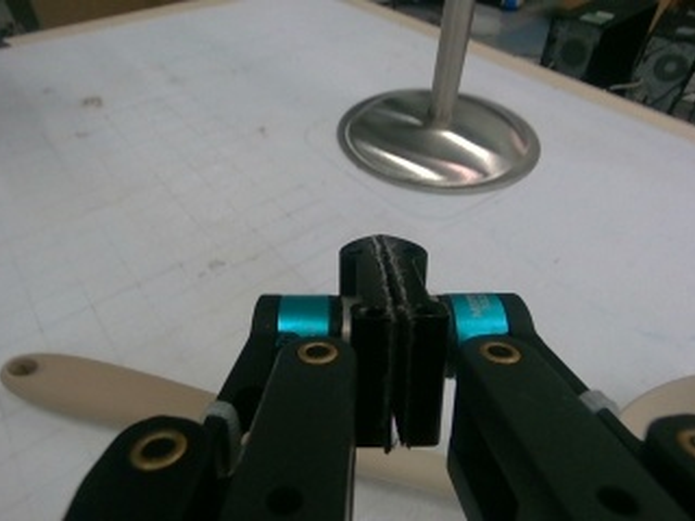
Question: How far does the spoon at x=81, y=385 lie from the point of view of this shot? Give it in inches. A rough figure will do. Don't use digits.
Answer: Eight inches

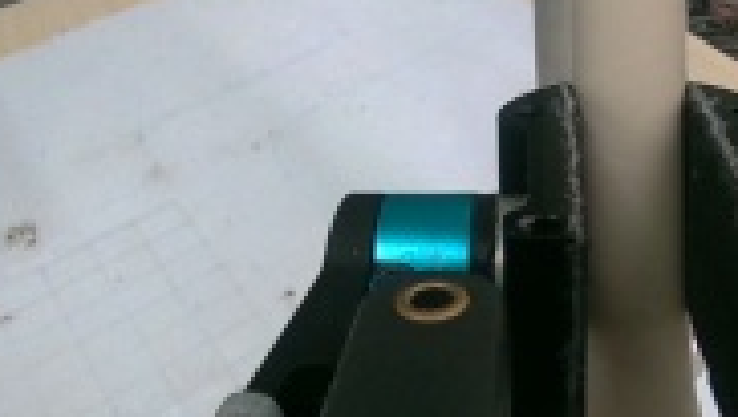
Question: How far does the surface at x=322, y=236 lie from the point of view of this shot? Give it in inches. A rough figure will do. Don't use digits.
Answer: Eighteen inches

